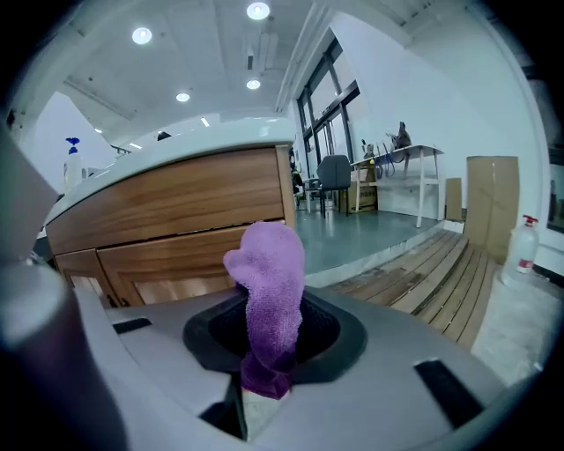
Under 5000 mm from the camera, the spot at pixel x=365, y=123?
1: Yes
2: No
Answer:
1: Yes
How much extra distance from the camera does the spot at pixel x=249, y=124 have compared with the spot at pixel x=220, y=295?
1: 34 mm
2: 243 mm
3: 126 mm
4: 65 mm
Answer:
1: 34 mm
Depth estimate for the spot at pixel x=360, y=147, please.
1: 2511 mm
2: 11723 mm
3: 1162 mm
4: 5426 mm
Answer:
1: 2511 mm
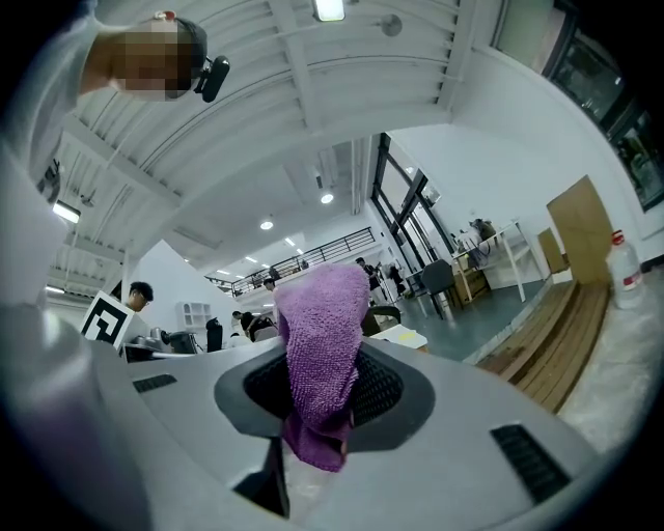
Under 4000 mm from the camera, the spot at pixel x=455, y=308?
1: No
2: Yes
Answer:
2: Yes
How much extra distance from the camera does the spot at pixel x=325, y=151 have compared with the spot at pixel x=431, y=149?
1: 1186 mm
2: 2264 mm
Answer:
2: 2264 mm
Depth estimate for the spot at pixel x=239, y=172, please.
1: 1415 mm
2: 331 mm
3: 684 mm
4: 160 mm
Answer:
1: 1415 mm
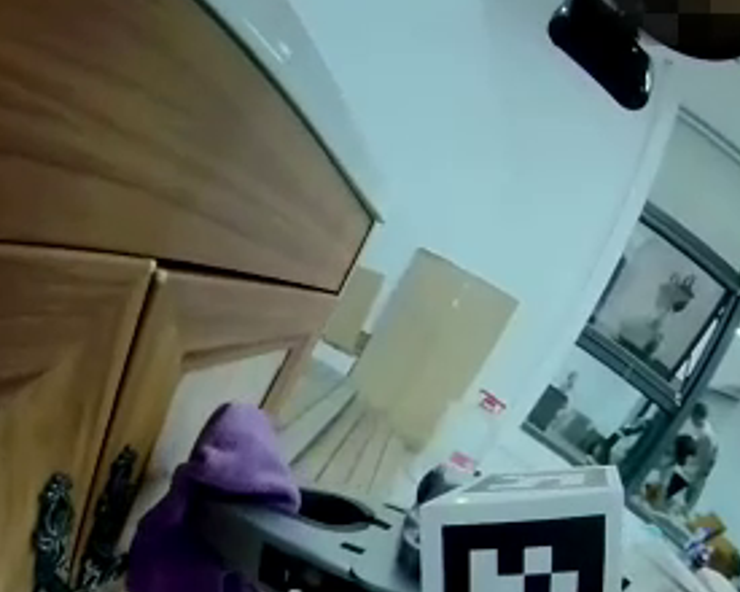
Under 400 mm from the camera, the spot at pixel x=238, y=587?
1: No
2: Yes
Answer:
2: Yes
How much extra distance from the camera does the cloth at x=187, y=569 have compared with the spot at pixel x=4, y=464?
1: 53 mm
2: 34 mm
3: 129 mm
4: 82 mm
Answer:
4: 82 mm
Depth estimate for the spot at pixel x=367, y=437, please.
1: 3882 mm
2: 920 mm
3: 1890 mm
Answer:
3: 1890 mm
